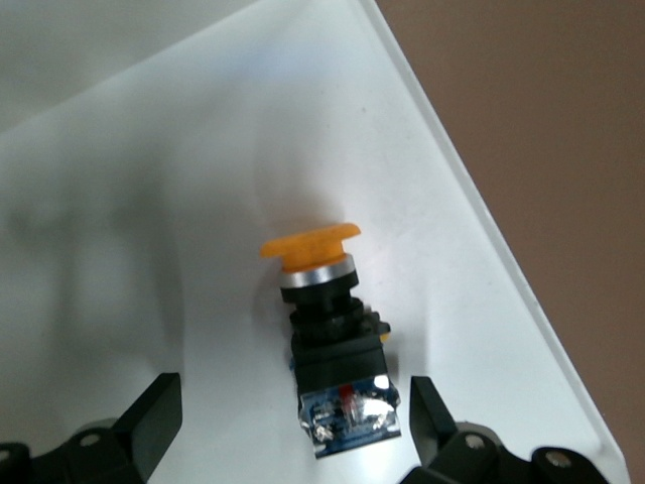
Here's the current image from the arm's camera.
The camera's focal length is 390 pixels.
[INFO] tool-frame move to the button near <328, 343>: 1.2 cm right, then 2.5 cm up, then 1.7 cm back.
